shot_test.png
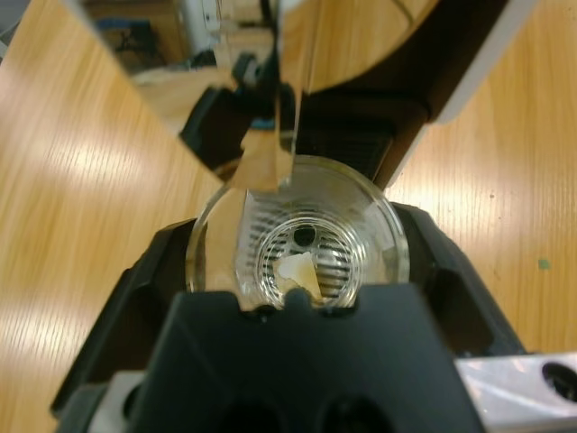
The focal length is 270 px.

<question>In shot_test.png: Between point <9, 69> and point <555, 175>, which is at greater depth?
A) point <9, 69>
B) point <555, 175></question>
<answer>A</answer>
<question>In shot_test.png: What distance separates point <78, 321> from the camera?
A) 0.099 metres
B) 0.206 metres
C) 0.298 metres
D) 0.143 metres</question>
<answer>B</answer>
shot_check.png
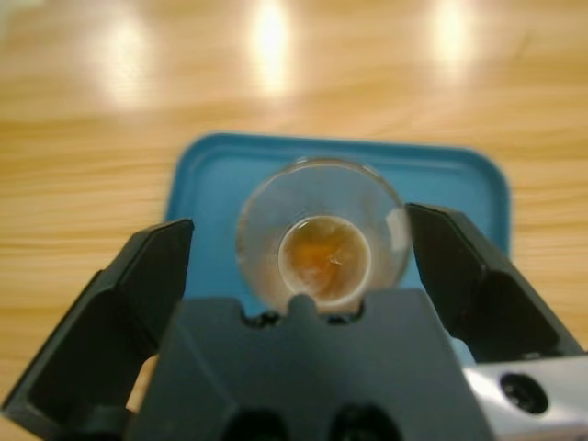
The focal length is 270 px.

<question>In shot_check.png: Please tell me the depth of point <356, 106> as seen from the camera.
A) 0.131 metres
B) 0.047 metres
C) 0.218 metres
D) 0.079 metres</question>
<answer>C</answer>
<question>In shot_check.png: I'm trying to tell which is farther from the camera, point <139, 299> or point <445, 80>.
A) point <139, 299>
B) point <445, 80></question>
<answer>B</answer>
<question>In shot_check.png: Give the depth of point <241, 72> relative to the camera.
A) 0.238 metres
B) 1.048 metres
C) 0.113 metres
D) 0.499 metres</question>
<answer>A</answer>
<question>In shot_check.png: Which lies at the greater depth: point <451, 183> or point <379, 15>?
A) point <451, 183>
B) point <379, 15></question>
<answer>B</answer>
